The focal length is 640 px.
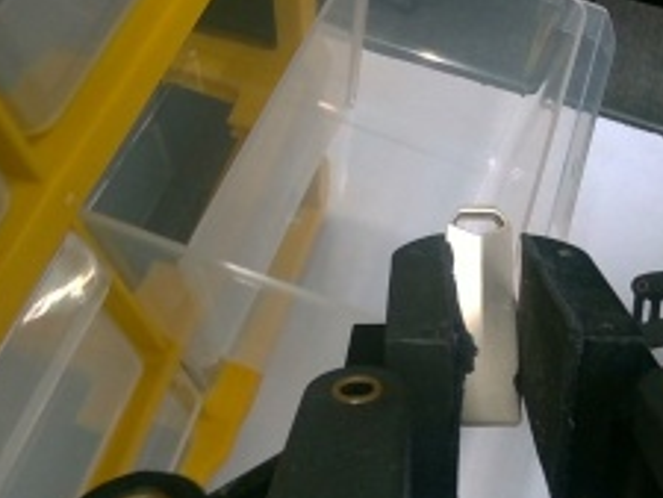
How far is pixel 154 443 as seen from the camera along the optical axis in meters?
0.220

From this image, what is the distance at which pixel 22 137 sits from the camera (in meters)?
0.125

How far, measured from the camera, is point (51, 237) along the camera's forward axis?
0.139 meters

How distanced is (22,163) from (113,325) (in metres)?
0.066

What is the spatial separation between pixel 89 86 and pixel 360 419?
0.365 feet

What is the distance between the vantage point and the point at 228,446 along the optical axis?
303 millimetres

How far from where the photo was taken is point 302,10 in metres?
0.262

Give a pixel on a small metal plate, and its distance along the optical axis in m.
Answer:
[487,316], 0.095 m

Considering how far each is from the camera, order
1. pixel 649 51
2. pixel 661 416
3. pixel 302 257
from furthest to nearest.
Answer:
pixel 649 51 > pixel 302 257 > pixel 661 416

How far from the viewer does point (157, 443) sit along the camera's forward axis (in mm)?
225

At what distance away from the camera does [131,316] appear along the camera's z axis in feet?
0.606

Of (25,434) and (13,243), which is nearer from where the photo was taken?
(13,243)

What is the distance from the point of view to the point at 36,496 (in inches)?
6.58

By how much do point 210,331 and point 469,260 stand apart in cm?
11.4

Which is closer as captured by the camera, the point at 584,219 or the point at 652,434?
the point at 652,434

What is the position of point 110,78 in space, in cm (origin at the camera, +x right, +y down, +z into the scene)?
(-4.8, -3.7, 15.0)

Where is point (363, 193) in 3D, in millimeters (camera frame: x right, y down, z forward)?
(20, -33, 380)

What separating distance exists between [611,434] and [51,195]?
0.113 meters
